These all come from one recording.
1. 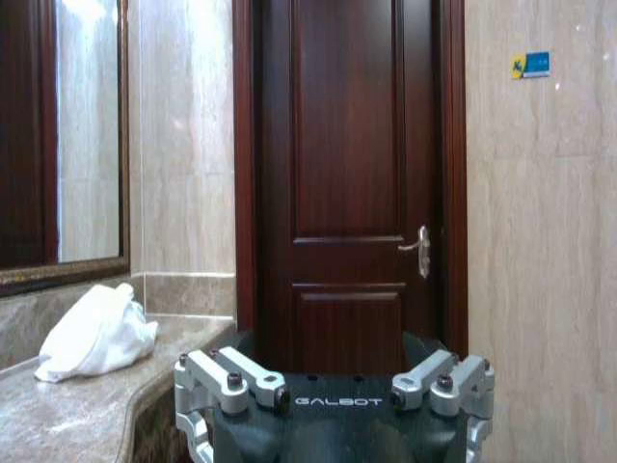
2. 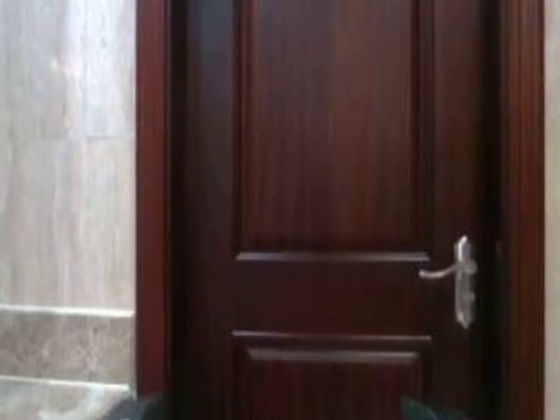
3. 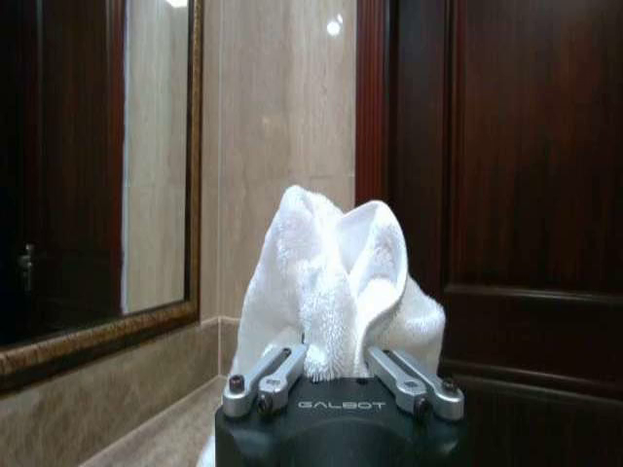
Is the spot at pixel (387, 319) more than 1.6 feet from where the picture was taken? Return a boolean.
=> false
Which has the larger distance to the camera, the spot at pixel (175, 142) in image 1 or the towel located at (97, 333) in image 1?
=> the spot at pixel (175, 142) in image 1
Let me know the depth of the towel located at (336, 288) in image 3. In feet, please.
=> 0.6 feet
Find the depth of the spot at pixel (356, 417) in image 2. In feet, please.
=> 3.7 feet
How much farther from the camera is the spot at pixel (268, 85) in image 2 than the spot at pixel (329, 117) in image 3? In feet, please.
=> 1.3 feet
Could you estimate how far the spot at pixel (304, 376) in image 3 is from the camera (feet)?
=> 0.5 feet
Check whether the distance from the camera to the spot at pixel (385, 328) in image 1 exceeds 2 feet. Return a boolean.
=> true
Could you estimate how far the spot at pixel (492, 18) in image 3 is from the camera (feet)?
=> 2.4 feet
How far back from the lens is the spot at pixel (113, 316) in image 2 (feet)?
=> 3.5 feet
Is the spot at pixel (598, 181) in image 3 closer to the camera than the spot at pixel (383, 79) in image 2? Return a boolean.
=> true
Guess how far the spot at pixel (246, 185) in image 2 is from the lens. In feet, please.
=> 3.9 feet
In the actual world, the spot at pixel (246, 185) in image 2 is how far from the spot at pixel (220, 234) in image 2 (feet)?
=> 0.3 feet
